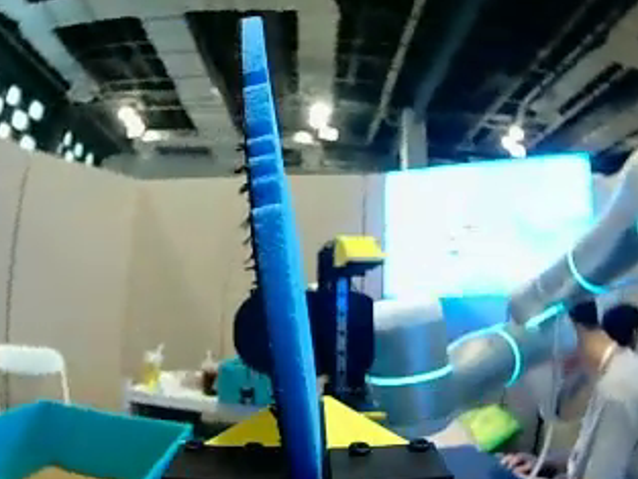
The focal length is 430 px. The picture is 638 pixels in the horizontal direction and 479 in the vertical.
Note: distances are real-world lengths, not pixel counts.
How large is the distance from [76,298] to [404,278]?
1907mm

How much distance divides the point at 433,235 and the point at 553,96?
5.114 meters

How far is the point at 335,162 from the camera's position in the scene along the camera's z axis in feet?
24.619

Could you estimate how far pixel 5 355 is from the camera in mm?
1769

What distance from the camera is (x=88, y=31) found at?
16.528ft

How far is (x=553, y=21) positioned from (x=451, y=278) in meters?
4.543

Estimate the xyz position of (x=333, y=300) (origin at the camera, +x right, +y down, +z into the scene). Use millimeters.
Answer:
(11, 47, 331)

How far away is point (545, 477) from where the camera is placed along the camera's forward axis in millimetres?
1093

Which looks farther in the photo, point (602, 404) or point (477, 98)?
point (477, 98)

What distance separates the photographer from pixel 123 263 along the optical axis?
260.0 centimetres

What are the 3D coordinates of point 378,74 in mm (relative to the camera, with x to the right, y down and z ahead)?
(871, -2415, 5957)

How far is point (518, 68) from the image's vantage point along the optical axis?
5.393 metres

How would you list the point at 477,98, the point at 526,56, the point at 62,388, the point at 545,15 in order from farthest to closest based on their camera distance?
the point at 477,98 > the point at 526,56 > the point at 545,15 > the point at 62,388

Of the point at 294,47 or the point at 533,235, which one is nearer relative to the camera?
the point at 533,235

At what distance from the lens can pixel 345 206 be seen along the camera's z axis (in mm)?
2430

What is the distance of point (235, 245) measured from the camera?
2513 millimetres

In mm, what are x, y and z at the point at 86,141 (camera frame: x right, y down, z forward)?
(-4121, -1731, 6729)

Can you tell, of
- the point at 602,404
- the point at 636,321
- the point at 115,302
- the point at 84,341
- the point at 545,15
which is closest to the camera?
the point at 602,404

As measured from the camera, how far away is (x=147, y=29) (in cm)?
489.5

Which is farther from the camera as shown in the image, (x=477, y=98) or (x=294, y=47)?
(x=477, y=98)

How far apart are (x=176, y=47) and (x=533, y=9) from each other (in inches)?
185.31

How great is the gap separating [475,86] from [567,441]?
5588 millimetres

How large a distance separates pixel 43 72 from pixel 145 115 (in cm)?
201.4
